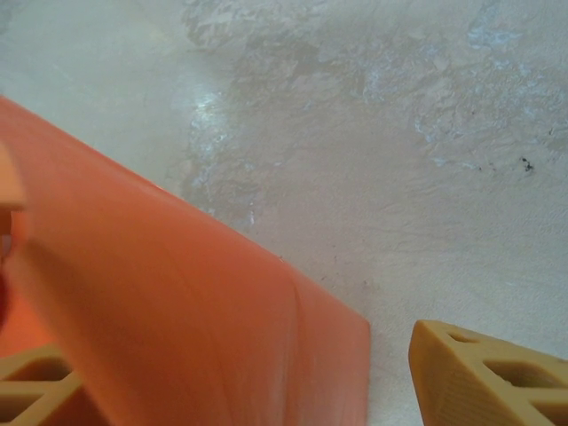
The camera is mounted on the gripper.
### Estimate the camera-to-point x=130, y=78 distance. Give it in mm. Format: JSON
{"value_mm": 370}

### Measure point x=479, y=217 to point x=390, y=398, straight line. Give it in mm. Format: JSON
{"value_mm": 119}

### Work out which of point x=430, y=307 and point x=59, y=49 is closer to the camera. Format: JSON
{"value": "point x=430, y=307"}

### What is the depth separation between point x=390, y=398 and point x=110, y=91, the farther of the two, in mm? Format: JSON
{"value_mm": 176}

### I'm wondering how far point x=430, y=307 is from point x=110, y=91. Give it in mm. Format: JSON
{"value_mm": 372}

